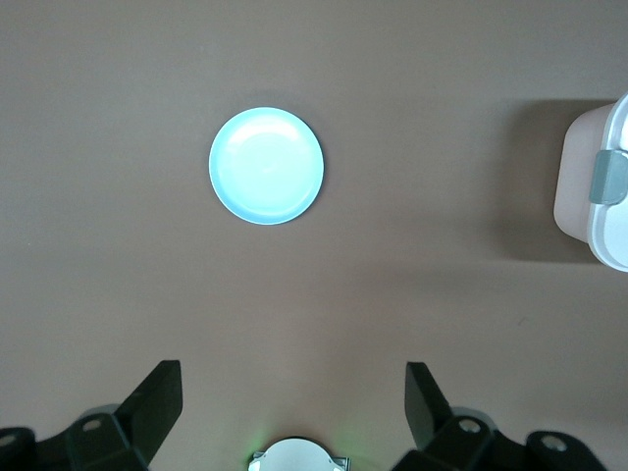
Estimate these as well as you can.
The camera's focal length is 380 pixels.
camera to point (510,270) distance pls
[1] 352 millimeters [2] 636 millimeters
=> [2]
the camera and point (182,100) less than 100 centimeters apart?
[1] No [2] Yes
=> [2]
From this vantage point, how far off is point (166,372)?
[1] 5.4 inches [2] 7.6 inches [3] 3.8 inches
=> [1]
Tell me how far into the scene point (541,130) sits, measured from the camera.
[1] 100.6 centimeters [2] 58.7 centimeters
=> [2]
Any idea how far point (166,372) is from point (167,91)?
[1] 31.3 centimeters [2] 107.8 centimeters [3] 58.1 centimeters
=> [3]
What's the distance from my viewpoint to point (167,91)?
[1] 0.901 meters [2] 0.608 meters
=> [2]
